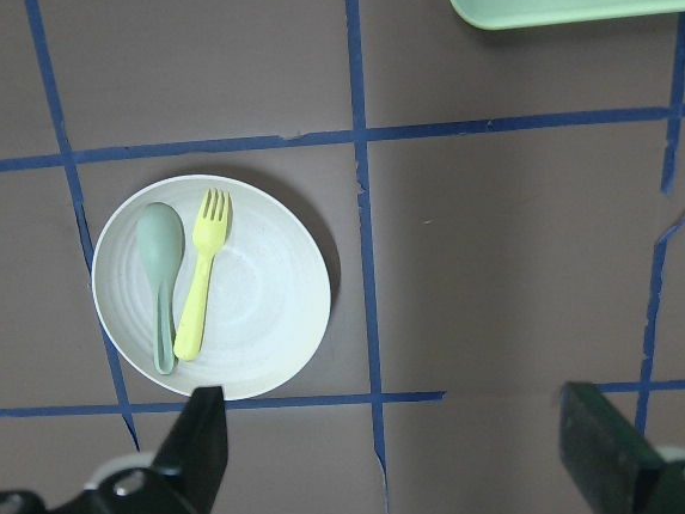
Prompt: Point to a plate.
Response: x=264, y=300

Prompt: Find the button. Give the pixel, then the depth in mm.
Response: The camera can't see the button from here.

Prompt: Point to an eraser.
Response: This image doesn't seem to have an eraser in it.

